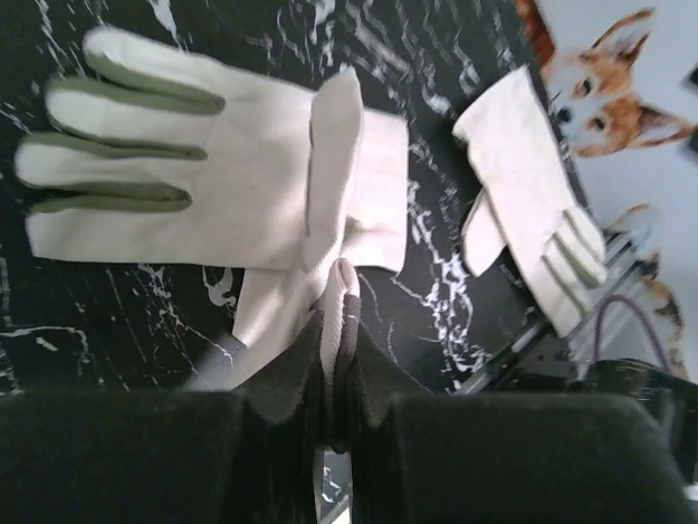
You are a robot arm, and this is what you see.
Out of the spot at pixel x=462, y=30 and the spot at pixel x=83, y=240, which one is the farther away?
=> The spot at pixel x=462, y=30.
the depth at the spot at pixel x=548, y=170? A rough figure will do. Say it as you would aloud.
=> Eighteen inches.
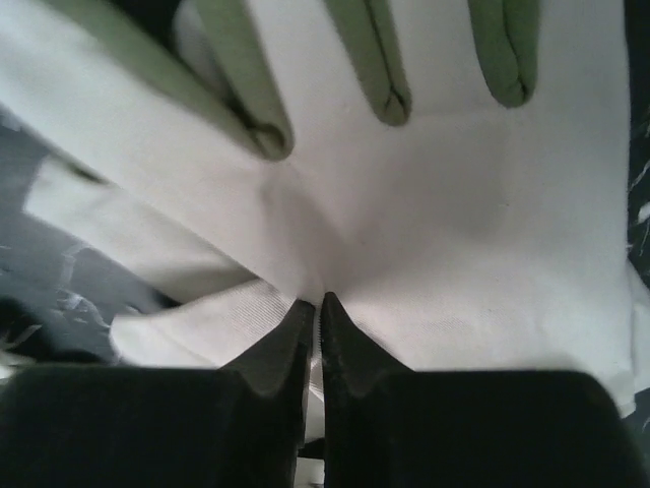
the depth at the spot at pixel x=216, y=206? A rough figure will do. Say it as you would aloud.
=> Five inches.
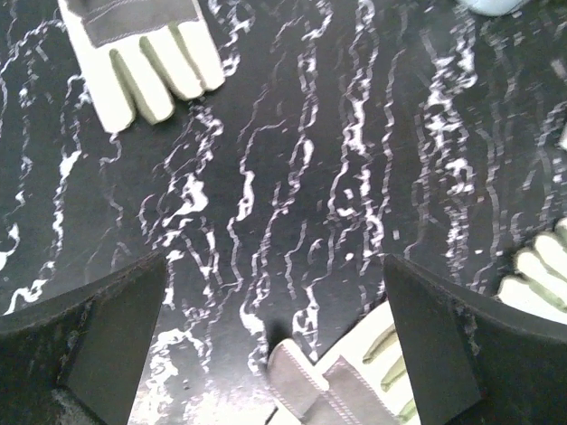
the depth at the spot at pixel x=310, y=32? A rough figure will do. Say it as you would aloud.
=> Sixteen inches.
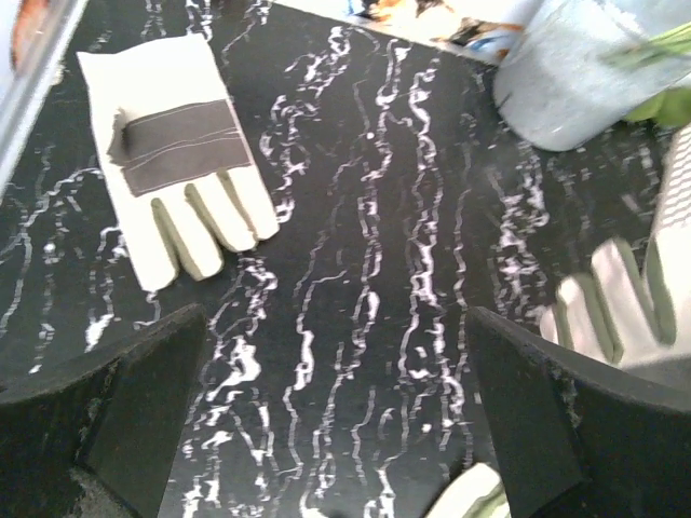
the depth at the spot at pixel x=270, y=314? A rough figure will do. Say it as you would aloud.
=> Fifteen inches.
